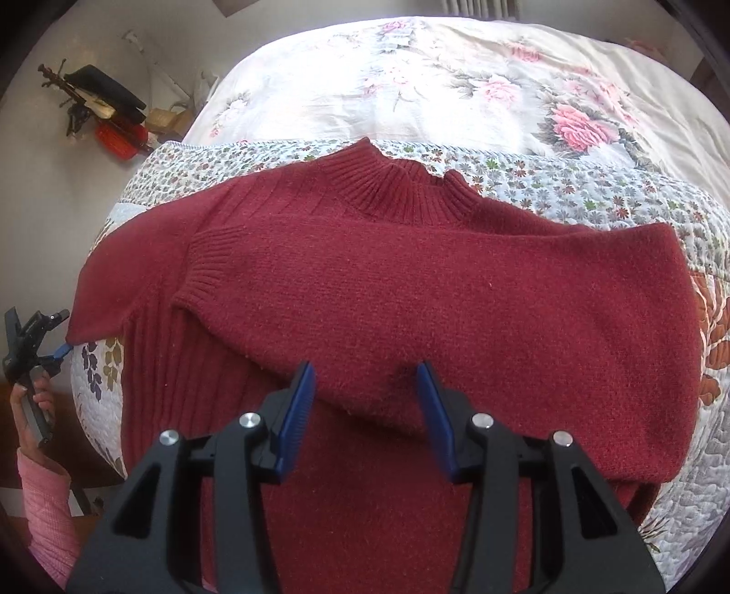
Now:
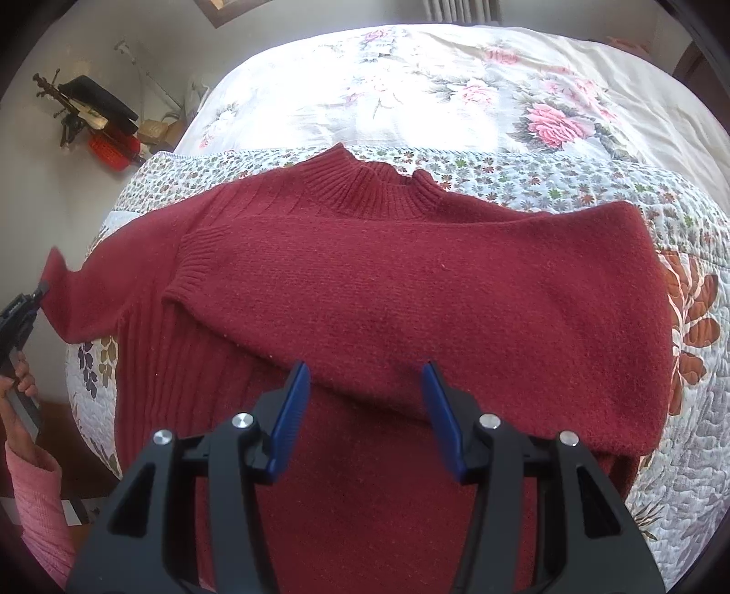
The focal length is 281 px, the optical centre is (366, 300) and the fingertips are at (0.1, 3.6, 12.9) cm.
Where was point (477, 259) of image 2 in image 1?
[524, 278]
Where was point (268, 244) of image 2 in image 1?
[293, 249]
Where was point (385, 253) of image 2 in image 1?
[426, 266]
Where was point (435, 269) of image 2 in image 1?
[481, 288]
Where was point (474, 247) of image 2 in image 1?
[519, 263]
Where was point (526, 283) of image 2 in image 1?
[572, 307]
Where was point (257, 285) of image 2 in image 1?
[282, 298]
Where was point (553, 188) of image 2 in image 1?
[588, 198]
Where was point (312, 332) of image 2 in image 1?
[350, 358]
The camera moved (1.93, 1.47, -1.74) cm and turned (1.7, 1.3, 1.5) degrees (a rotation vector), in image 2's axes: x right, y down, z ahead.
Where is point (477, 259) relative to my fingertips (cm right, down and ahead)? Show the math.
Same point in image 1: (524, 278)
Lens distortion: too large to triangulate
Estimated depth ≈ 16.5 cm
Right of the camera ≈ 7.0 cm
Down from the camera ≈ -2.6 cm
Offset = (right, down, depth) − fingertips = (7.0, -2.6, 16.5) − (0.1, 3.6, 12.9) = (6.9, -6.2, 3.6) cm
If I closed now, would that point be between the fingertips? no
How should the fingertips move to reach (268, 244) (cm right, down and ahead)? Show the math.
Same point in image 1: (293, 249)
Lens distortion: too large to triangulate
Estimated depth ≈ 19.8 cm
Right of the camera ≈ -7.3 cm
Down from the camera ≈ -4.2 cm
Offset = (right, down, depth) − fingertips = (-7.3, -4.2, 19.8) − (0.1, 3.6, 12.9) = (-7.4, -7.8, 6.9) cm
If I closed now, would that point be between the fingertips? no
